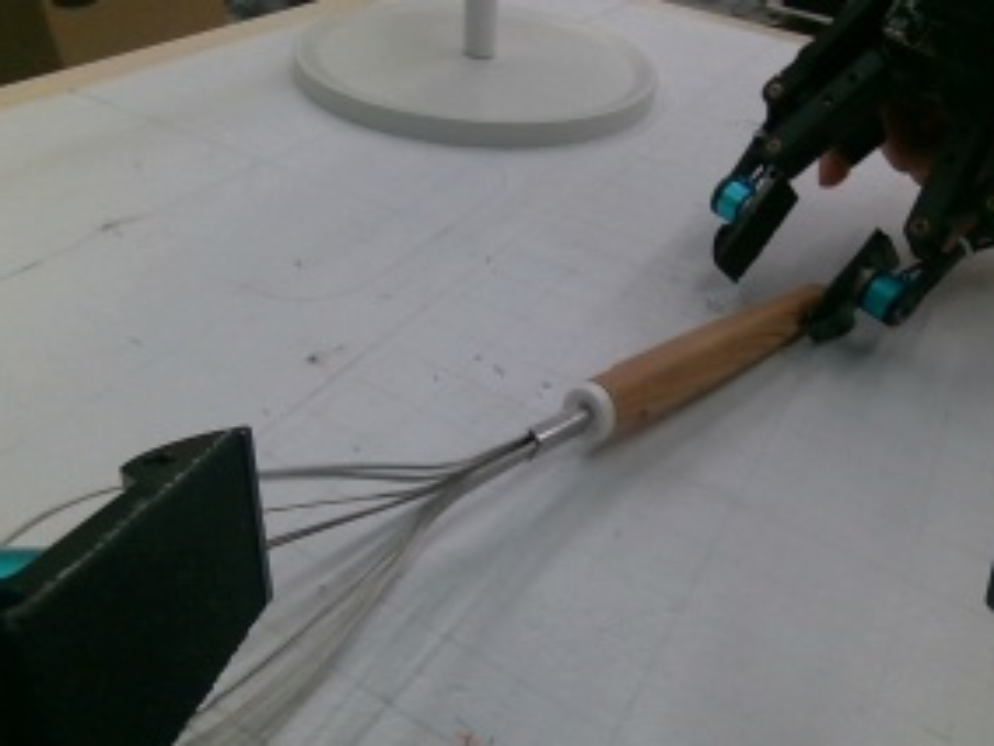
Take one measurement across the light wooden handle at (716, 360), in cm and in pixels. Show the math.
True size ~ 1.9 cm
Opposite edges: (701, 330), (726, 380)
Apparent size = sqrt((726 - 701)**2 + (380 - 330)**2) = 56 px
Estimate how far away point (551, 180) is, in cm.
36.5
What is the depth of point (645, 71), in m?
0.457
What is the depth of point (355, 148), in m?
0.368
